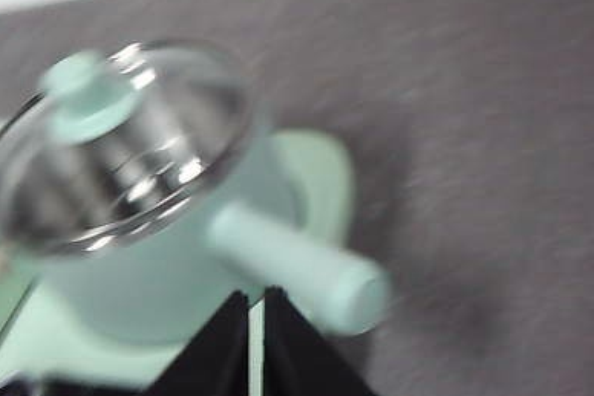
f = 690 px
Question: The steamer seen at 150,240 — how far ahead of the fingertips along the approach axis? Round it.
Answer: About 17 centimetres

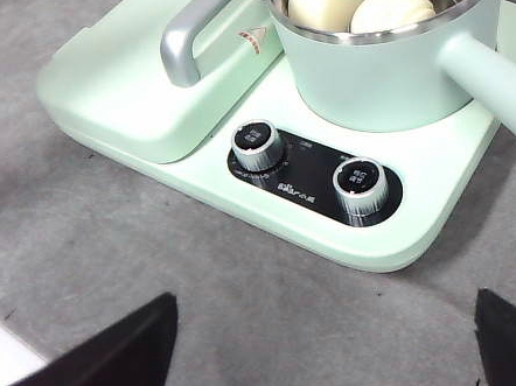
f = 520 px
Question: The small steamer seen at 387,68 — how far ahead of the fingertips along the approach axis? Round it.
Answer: About 22 centimetres

